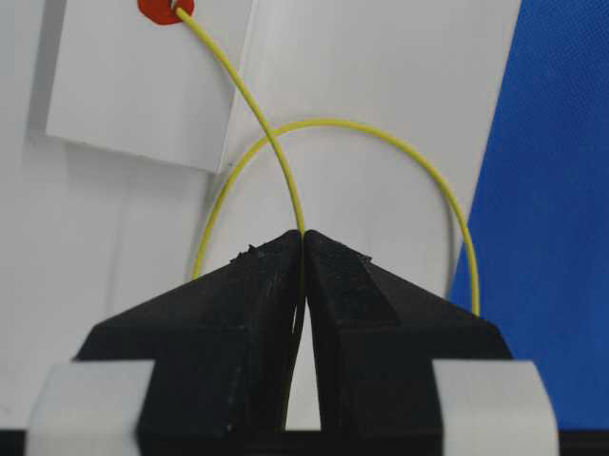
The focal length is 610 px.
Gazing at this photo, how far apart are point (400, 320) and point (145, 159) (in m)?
0.140

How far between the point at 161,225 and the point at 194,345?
0.457ft

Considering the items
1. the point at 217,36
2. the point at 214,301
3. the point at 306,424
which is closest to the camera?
the point at 214,301

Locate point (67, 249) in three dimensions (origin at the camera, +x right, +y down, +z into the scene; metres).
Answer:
(-0.077, 0.009, 0.206)

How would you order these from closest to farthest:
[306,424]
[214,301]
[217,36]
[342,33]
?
1. [214,301]
2. [217,36]
3. [342,33]
4. [306,424]

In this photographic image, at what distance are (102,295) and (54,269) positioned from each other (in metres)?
0.018

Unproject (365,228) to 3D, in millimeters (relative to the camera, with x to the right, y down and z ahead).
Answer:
(25, 2, 213)

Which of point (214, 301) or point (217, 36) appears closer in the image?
point (214, 301)

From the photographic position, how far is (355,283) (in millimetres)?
105

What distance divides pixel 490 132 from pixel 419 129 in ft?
0.090

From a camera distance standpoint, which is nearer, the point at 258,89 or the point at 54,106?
the point at 54,106

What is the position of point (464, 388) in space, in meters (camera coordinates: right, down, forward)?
(0.019, 0.018, 0.066)

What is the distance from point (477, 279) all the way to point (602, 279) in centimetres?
5.3

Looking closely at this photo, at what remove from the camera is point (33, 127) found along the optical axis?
19.9 centimetres

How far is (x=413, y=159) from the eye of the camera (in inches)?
8.26

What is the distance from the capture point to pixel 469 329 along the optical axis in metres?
0.075

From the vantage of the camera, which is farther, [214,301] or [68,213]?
[68,213]

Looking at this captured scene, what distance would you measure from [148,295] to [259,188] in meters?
0.054

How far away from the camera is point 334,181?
210 mm

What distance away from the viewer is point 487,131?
210 mm

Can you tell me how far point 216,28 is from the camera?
0.181 metres

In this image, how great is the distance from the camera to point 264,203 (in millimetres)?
210

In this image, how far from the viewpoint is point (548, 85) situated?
0.214 m
